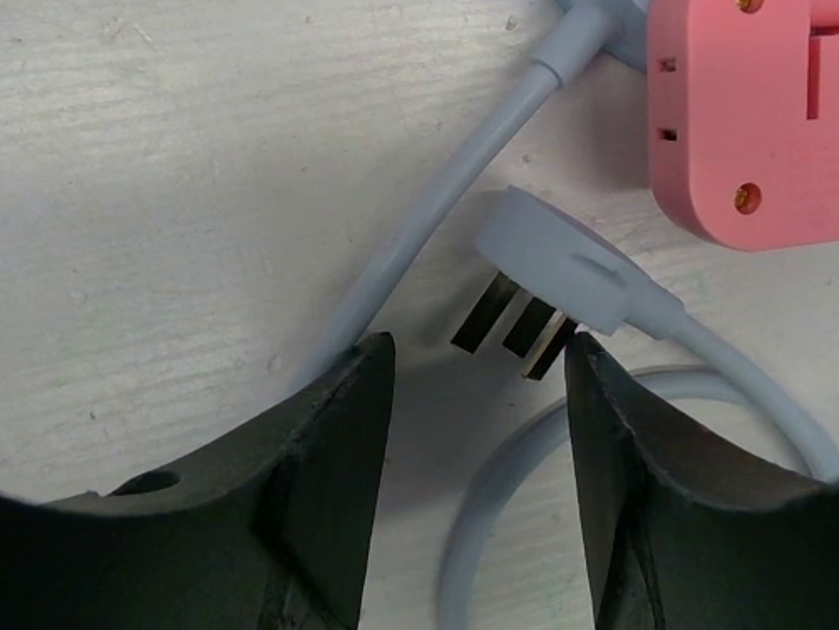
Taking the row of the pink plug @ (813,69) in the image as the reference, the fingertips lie below it.
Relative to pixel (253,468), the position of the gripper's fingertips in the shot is higher.
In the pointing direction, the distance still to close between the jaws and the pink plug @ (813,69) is 2 cm.
